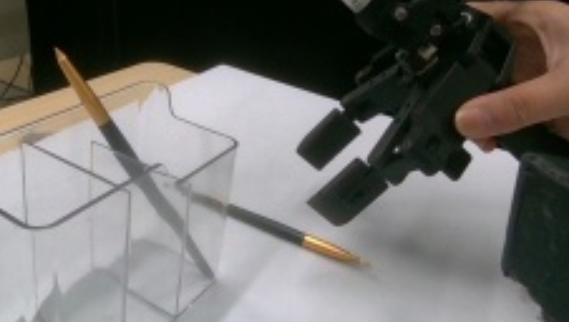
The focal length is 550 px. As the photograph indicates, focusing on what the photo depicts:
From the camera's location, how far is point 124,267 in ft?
0.677

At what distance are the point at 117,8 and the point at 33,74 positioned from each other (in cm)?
28.8

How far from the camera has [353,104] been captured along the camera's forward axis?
359 millimetres

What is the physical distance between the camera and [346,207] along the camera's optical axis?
12.21 inches

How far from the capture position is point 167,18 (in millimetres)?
1349

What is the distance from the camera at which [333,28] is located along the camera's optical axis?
1.157 meters

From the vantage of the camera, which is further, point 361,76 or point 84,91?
point 361,76

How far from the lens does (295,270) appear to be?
32.6 centimetres

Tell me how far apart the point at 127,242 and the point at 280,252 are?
14.9 centimetres

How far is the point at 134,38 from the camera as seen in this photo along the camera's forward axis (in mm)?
1425

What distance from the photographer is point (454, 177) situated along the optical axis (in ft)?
1.020

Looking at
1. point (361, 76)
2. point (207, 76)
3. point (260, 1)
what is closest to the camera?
point (361, 76)

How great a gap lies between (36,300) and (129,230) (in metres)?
0.043

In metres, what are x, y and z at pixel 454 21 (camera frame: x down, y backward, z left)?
(-0.072, -0.295, -0.085)

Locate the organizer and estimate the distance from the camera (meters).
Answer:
[89, 277], 0.187 meters

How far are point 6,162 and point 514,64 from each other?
10.00 inches

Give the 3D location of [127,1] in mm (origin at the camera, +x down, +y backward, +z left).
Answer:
(-427, -1396, 419)

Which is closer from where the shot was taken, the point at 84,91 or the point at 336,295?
the point at 84,91
